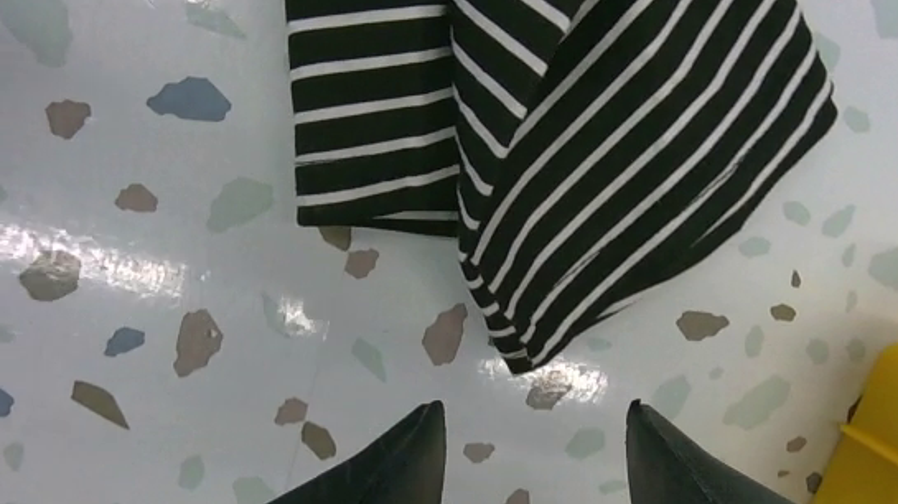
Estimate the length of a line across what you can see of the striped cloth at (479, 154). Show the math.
Real size: about 14.7 cm
Edge pixels: (297, 154), (801, 154)
Apparent size = 801 - 297 = 504 px
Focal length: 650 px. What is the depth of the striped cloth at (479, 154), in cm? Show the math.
Depth = focal length * real size / apparent size = 650 * 14.7 / 504 = 19.0 cm
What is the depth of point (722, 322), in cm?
22.5
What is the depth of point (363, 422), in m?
0.206
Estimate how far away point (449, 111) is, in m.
0.164
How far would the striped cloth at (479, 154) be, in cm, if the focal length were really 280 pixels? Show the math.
Depth = focal length * real size / apparent size = 280 * 14.7 / 504 = 8.2 cm
